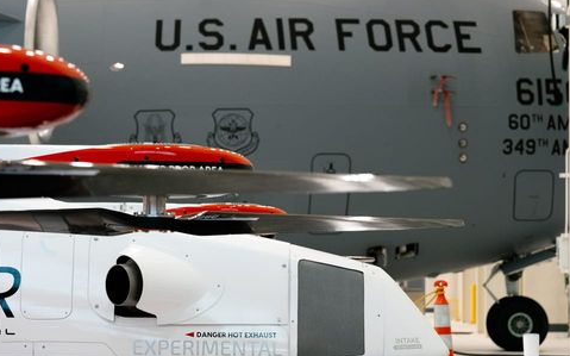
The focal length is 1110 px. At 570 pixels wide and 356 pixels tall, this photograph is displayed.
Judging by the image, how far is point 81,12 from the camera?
1017 centimetres

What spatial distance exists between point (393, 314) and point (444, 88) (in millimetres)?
4474

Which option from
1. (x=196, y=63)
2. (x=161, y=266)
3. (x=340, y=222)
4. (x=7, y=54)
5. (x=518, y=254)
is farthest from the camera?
(x=518, y=254)

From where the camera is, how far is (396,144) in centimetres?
1054

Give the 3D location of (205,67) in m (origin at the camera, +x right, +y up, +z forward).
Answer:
(-0.73, 1.01, 10.11)

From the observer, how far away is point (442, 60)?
419 inches

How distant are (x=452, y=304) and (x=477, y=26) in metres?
14.3

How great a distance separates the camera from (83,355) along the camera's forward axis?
6219mm

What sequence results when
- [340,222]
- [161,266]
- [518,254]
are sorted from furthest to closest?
[518,254] > [161,266] > [340,222]

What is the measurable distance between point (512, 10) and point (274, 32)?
8.53ft

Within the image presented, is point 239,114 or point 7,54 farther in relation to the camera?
point 239,114

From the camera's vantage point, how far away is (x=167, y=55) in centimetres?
1008

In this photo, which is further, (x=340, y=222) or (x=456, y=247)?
(x=456, y=247)

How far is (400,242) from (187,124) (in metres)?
2.62

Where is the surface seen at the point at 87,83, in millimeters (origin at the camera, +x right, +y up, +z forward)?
(-525, 250, 2936)

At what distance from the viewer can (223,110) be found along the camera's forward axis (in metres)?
10.2

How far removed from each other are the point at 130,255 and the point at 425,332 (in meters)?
1.84

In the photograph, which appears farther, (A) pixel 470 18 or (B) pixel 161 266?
(A) pixel 470 18

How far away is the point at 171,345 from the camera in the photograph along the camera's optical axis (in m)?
6.25

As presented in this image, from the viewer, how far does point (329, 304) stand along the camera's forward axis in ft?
21.3

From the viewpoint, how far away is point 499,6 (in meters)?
11.2

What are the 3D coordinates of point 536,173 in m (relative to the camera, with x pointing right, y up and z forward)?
(2.48, 0.05, 11.04)

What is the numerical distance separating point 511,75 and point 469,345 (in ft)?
18.2
